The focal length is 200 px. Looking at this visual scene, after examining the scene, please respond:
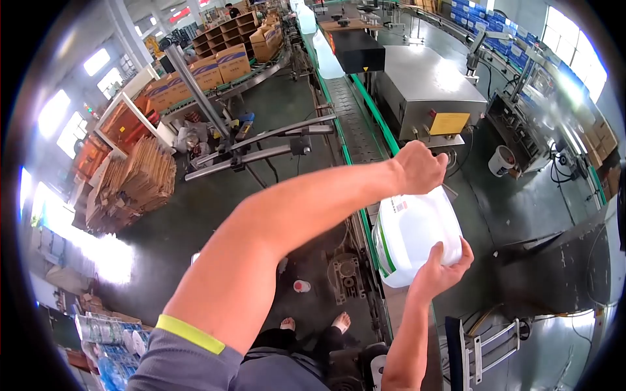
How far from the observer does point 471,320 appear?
110.9cm

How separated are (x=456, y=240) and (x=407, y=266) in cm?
11.3

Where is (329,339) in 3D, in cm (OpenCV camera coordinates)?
(0.7, 101.1, 126.8)

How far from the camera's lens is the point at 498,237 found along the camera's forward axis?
1.490 m

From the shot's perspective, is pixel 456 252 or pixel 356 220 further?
pixel 356 220

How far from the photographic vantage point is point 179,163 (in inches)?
89.30

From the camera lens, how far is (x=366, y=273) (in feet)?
2.149

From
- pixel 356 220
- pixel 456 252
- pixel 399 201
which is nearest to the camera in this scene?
pixel 456 252

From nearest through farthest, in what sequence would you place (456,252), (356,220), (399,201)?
(456,252) → (399,201) → (356,220)

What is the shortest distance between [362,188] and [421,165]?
0.145m

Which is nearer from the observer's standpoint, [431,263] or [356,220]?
[431,263]

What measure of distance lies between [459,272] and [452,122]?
0.790 m

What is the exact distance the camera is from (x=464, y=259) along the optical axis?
0.289 metres

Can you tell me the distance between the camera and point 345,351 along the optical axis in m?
0.515

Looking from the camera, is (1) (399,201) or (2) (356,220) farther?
(2) (356,220)

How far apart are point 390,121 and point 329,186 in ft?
2.814

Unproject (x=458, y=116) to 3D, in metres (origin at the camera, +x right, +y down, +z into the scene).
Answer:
(0.607, -0.420, 0.728)

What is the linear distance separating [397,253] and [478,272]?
4.678 feet

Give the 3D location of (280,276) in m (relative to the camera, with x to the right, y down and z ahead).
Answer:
(-0.392, 0.575, 1.522)

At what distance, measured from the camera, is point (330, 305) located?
1.392m

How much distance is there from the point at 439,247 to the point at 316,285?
52.91 inches

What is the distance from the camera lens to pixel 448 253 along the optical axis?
0.297 m

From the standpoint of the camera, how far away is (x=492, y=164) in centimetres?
171.1
